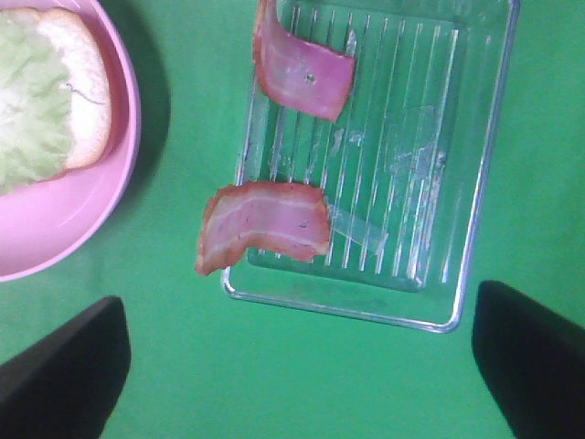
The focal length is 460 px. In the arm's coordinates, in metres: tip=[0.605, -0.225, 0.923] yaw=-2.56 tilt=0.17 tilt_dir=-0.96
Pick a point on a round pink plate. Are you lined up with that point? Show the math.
Round pink plate: at (49, 217)
Spot straight below the gripper: (287, 198)
Gap right in the picture: about -0.151 m
Gap up in the picture: about -0.015 m
Picture right, in the arm's axes = (cos(yaw), sin(yaw)) = (cos(-2.56), sin(-2.56)) = (-0.836, -0.549)
Picture up, in the arm's axes = (-sin(yaw), cos(yaw)) = (0.549, -0.836)
Move = gap right * picture right + gap up * picture up = -0.151 * (-0.836, -0.549) + (-0.015) * (0.549, -0.836) = (0.118, 0.095) m
New position = tip + move = (0.605, -0.225) + (0.118, 0.095) = (0.723, -0.130) m
Length of the move = sqrt(0.118^2 + 0.095^2) = 0.151 m
Lined up (within 0.02 m)? 0.151 >= 0.02, so no
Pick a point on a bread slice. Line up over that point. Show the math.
Bread slice: at (59, 25)
Spot straight below the gripper: (287, 198)
Gap right in the picture: about -0.133 m
Gap up in the picture: about 0.100 m
Picture right, in the arm's axes = (cos(yaw), sin(yaw)) = (cos(-2.56), sin(-2.56)) = (-0.836, -0.549)
Picture up, in the arm's axes = (-sin(yaw), cos(yaw)) = (0.549, -0.836)
Move = gap right * picture right + gap up * picture up = -0.133 * (-0.836, -0.549) + 0.100 * (0.549, -0.836) = (0.166, -0.011) m
New position = tip + move = (0.605, -0.225) + (0.166, -0.011) = (0.771, -0.236) m
Length of the move = sqrt(0.166^2 + (-0.011)^2) = 0.166 m
Lined up before the move (within 0.02 m)? 0.166 >= 0.02, so no
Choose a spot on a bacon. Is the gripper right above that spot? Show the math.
Bacon: at (305, 77)
Spot straight below the gripper: (287, 198)
Gap right in the picture: about 0.011 m
Gap up in the picture: about 0.075 m
Picture right, in the arm's axes = (cos(yaw), sin(yaw)) = (cos(-2.56), sin(-2.56)) = (-0.836, -0.549)
Picture up, in the arm's axes = (-sin(yaw), cos(yaw)) = (0.549, -0.836)
Move = gap right * picture right + gap up * picture up = 0.011 * (-0.836, -0.549) + 0.075 * (0.549, -0.836) = (0.032, -0.069) m
New position = tip + move = (0.605, -0.225) + (0.032, -0.069) = (0.637, -0.294) m
Length of the move = sqrt(0.032^2 + (-0.069)^2) = 0.076 m
Lined up (within 0.02 m)? 0.076 >= 0.02, so no
